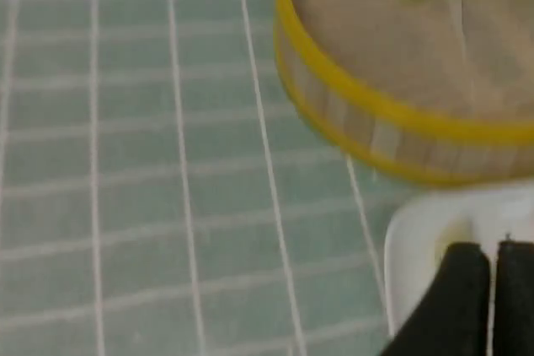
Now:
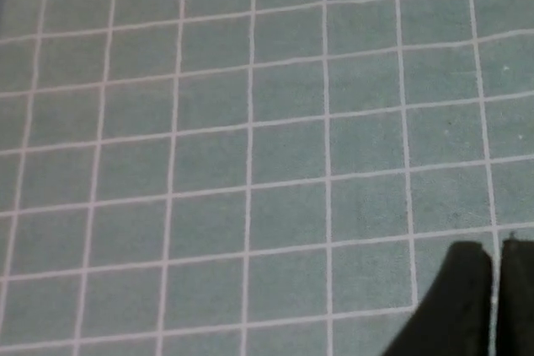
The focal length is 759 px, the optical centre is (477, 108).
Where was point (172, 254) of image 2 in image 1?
out of view
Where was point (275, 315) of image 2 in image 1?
out of view
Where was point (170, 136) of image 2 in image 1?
out of view
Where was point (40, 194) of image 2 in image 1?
out of view
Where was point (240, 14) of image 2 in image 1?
out of view
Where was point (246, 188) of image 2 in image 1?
out of view
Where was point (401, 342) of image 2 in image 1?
on the gripper
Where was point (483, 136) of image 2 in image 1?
out of view
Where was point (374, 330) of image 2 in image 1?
out of view
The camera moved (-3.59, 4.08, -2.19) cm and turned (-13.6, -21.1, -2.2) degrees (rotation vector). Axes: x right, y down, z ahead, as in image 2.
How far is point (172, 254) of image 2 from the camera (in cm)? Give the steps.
Match in image 1: out of view, so can't triangulate
Depth by eye: about 43.6 cm
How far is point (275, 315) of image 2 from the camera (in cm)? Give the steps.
Match in image 1: out of view, so can't triangulate
Depth by eye: about 41.8 cm
